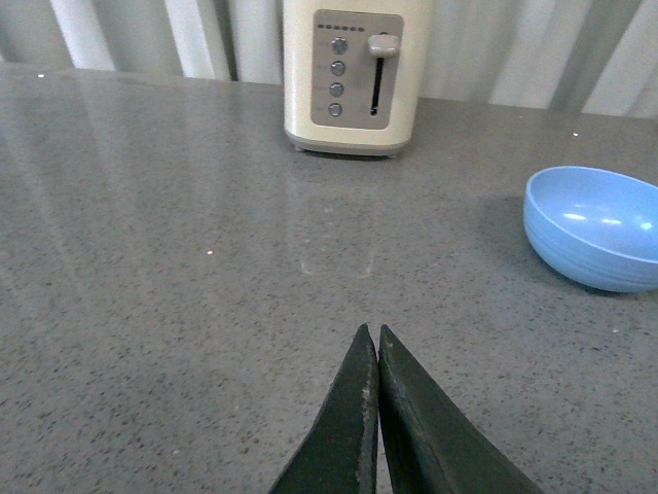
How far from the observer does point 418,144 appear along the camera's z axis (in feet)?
1.871

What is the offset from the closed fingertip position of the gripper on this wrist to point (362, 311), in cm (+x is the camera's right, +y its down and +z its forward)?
(1.7, 2.4, 21.8)

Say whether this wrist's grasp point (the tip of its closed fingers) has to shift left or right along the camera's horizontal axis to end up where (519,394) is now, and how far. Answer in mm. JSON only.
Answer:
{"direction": "right", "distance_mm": 112}

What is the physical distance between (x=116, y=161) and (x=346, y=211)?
28.3 cm

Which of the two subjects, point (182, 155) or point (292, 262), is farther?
point (182, 155)

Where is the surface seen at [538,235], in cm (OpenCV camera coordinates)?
(17.2, -1.5, 33.6)

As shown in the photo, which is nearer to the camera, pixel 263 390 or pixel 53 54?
pixel 263 390

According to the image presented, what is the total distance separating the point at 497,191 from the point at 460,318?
0.231 metres

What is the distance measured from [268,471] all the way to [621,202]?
0.375 m

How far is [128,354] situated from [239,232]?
16.2 cm

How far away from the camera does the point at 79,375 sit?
25.8 cm

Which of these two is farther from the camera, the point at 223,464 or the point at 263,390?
the point at 263,390

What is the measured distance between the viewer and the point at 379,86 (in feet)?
1.412

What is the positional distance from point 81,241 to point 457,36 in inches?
23.30

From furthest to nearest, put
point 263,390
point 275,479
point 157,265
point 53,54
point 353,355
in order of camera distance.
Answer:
point 53,54 → point 157,265 → point 263,390 → point 275,479 → point 353,355

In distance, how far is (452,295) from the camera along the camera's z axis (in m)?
0.337

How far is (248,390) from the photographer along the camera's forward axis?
0.832 feet

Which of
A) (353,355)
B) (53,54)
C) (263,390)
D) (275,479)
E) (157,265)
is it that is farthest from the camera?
(53,54)

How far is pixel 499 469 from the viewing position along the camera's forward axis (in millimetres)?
59

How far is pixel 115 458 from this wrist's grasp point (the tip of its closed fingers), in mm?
187

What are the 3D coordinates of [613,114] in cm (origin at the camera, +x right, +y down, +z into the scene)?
(47.8, -23.2, 68.2)

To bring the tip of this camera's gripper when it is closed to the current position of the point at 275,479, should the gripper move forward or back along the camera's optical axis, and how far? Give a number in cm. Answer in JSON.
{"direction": "forward", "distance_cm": 10.5}

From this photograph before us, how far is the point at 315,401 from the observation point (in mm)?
248

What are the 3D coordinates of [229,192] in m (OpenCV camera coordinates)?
(-0.108, -0.066, 0.450)

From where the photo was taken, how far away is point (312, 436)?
6.4 cm

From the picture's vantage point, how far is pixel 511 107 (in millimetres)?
681

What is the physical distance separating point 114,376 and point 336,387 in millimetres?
234
